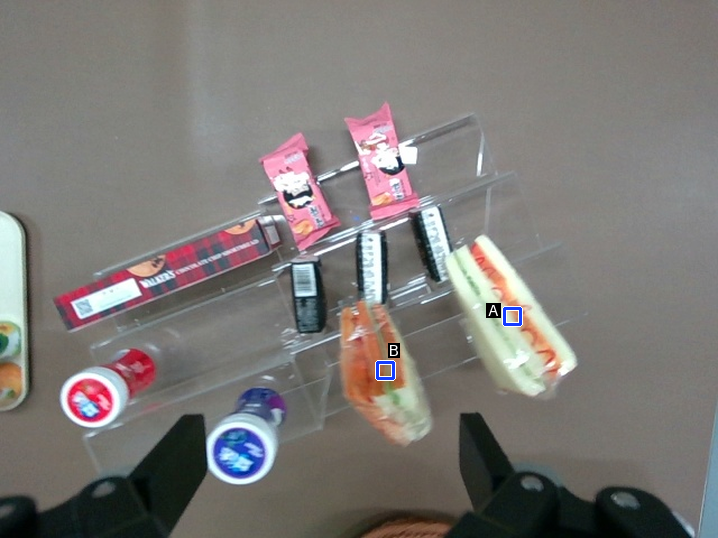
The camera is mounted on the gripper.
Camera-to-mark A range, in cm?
Maybe 35.4 centimeters.

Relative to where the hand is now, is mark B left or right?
Mark B? right.

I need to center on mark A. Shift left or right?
Right, as far as I can tell.

